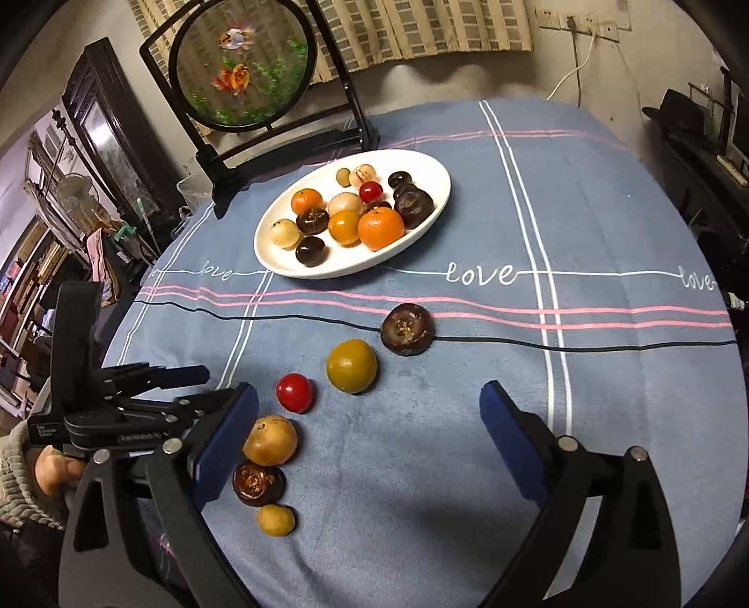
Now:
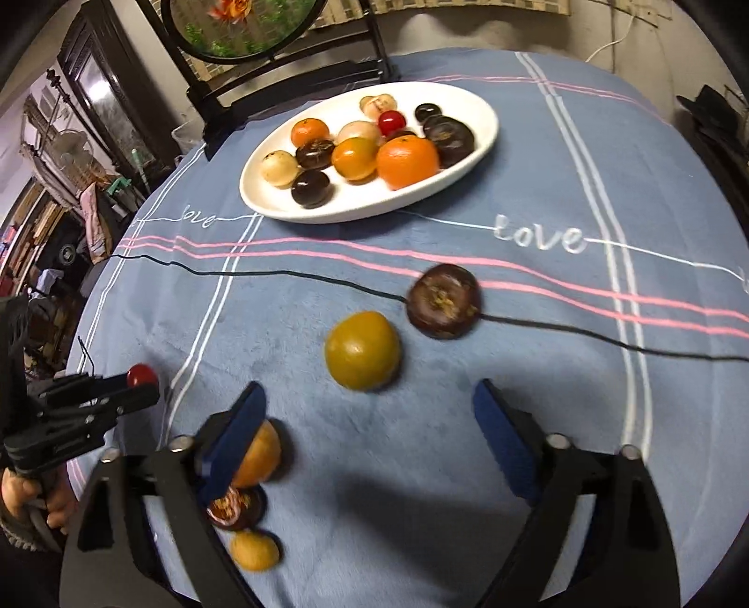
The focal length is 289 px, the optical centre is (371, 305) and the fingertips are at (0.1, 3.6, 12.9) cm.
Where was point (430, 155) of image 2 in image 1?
[397, 222]
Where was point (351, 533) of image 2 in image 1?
[349, 498]
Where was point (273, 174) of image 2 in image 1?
[280, 239]
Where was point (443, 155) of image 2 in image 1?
[407, 220]
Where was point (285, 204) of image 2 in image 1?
[291, 264]
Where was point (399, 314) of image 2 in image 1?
[377, 341]
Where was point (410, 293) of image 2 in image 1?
[382, 325]
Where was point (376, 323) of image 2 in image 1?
[360, 347]
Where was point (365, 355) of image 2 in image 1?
[352, 367]
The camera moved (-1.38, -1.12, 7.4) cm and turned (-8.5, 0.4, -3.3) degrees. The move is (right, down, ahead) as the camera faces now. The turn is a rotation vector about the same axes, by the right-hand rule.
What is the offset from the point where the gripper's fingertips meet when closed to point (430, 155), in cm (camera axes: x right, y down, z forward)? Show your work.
In image 1: (397, 222)
Lens distortion: too large to triangulate
Estimated depth ≈ 18.3 cm
Right of the camera ≈ 4.3 cm
Down from the camera ≈ -10.7 cm
From the fingertips = (right, down, depth) − fingertips = (4.3, -10.7, 18.3) − (0.1, 3.6, 12.9) = (4.2, -14.3, 5.4) cm
Would closing now pinch that exact spot? no
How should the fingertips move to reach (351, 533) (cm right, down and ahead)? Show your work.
In image 1: (349, 498)
Lens distortion: too large to triangulate
Estimated depth ≈ 11.5 cm
Right of the camera ≈ -1.0 cm
Down from the camera ≈ 11.9 cm
From the fingertips = (right, down, depth) − fingertips = (-1.0, 11.9, 11.5) − (0.1, 3.6, 12.9) = (-1.1, 8.3, -1.4) cm
Would closing now pinch that exact spot? no
